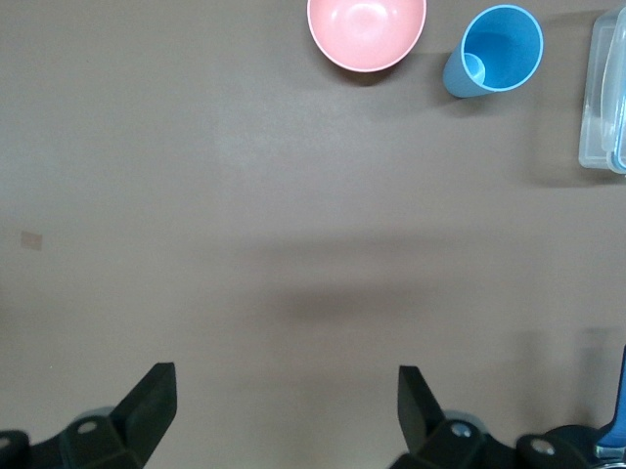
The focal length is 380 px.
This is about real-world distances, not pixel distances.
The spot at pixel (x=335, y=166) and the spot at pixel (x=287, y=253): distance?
approx. 0.137 meters

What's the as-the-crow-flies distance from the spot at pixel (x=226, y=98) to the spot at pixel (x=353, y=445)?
approx. 0.540 meters

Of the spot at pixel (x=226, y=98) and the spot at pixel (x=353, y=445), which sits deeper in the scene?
the spot at pixel (x=353, y=445)

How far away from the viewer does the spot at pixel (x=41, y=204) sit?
approx. 0.526 meters

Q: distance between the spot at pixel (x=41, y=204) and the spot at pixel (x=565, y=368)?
approx. 0.790 meters

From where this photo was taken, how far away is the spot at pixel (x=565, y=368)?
approx. 0.551 meters

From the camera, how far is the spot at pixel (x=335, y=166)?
approx. 0.510 meters

